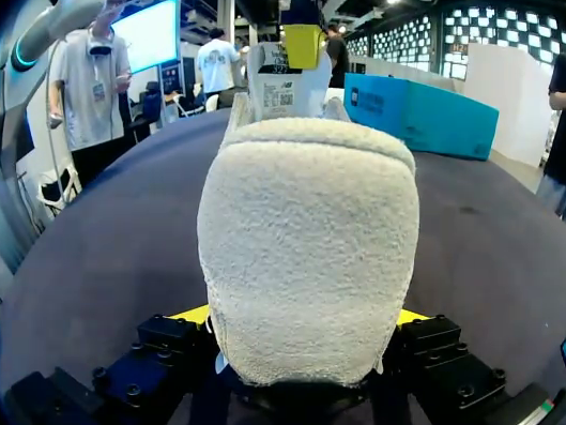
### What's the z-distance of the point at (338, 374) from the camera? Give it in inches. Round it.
2

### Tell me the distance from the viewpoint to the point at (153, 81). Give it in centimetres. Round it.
324

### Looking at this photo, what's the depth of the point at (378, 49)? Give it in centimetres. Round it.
531

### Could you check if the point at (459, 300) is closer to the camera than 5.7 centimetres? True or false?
False

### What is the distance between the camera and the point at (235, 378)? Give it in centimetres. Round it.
7

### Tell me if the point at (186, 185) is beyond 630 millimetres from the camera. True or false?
False

